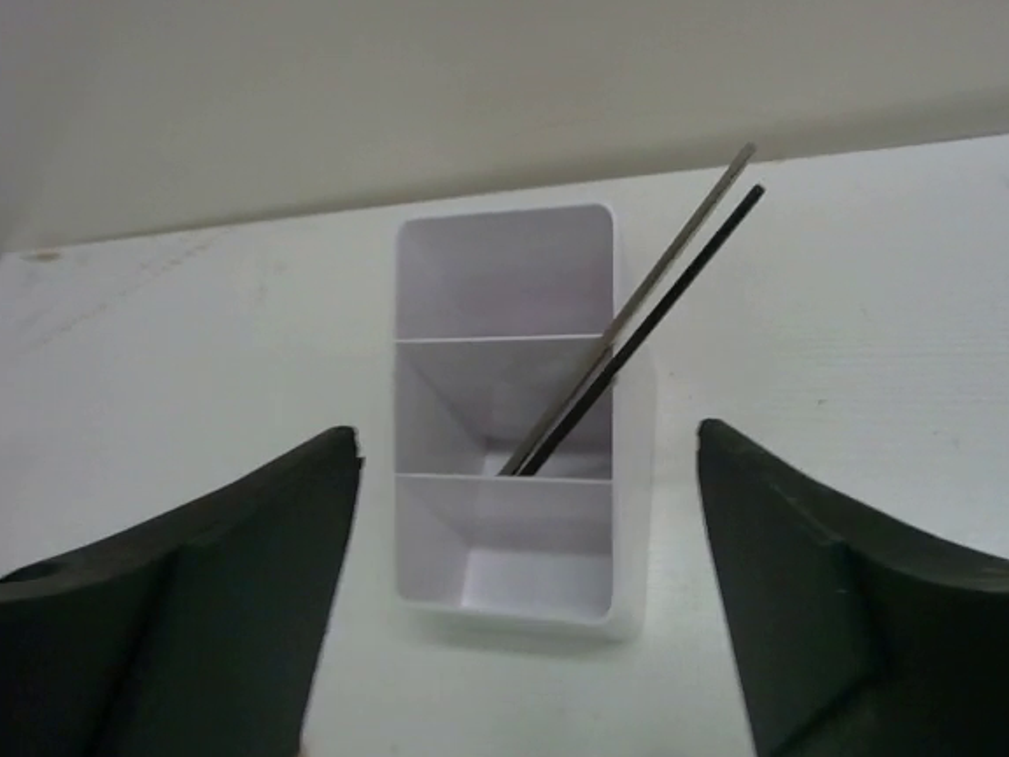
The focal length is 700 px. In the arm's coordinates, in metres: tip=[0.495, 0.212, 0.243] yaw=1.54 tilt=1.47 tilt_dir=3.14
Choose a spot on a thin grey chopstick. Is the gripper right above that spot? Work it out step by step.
Thin grey chopstick: pixel (605, 344)
Going straight down, the gripper lands at: (664, 633)
Gap right in the picture: about 0.003 m
Gap up in the picture: about 0.080 m
Picture right, in the arm's axes = (cos(yaw), sin(yaw)) = (cos(1.54), sin(1.54)) = (0.031, 1.000)
Picture up, in the arm's axes = (-sin(yaw), cos(yaw)) = (-1.000, 0.031)
Move = gap right * picture right + gap up * picture up = 0.003 * (0.031, 1.000) + 0.080 * (-1.000, 0.031) = (-0.080, 0.005) m
Target = tip + move = (0.495, 0.212) + (-0.080, 0.005) = (0.415, 0.217) m
Distance to move = sqrt((-0.080)^2 + 0.005^2) = 0.080 m
Lined up (within 0.02 m)? 0.080 >= 0.02, so no
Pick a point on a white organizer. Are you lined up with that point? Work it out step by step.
White organizer: pixel (507, 295)
Going straight down, the gripper lands at: (664, 633)
Gap right in the picture: about -0.046 m
Gap up in the picture: about 0.132 m
Picture right, in the arm's axes = (cos(yaw), sin(yaw)) = (cos(1.54), sin(1.54)) = (0.031, 1.000)
Picture up, in the arm's axes = (-sin(yaw), cos(yaw)) = (-1.000, 0.031)
Move = gap right * picture right + gap up * picture up = -0.046 * (0.031, 1.000) + 0.132 * (-1.000, 0.031) = (-0.133, -0.042) m
Target = tip + move = (0.495, 0.212) + (-0.133, -0.042) = (0.362, 0.170) m
Distance to move = sqrt((-0.133)^2 + (-0.042)^2) = 0.139 m
Lined up (within 0.02 m)? 0.139 >= 0.02, so no
